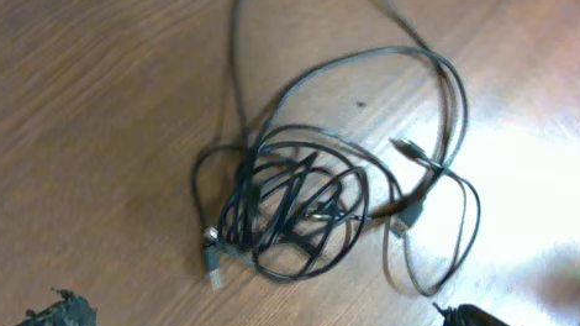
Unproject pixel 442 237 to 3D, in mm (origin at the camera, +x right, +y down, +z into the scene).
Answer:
(130, 64, 343)

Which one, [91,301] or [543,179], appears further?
[543,179]

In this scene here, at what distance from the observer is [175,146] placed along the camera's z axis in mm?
268

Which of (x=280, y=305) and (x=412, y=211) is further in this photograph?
(x=412, y=211)

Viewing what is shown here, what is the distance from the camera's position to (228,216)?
0.276m

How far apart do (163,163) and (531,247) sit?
344 mm

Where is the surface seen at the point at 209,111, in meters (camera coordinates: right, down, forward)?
(-0.056, -0.035, 0.278)

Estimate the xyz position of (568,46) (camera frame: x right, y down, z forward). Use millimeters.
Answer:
(289, -121, 426)

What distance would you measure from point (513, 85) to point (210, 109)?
29.5cm

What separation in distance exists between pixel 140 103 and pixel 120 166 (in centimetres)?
4.3

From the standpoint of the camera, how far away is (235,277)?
27.4 cm

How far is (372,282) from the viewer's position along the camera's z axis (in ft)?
1.029

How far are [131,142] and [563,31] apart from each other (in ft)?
1.440

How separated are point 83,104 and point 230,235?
0.127 meters

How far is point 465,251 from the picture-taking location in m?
0.351

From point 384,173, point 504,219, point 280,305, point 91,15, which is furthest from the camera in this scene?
point 504,219

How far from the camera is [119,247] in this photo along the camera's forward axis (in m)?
0.248

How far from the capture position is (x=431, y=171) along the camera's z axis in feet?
1.131

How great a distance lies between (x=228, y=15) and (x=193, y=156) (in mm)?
105

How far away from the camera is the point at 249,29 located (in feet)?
0.970

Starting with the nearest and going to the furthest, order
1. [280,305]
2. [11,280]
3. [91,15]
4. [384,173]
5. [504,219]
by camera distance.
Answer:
[11,280], [91,15], [280,305], [384,173], [504,219]

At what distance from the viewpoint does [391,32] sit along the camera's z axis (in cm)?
34.3
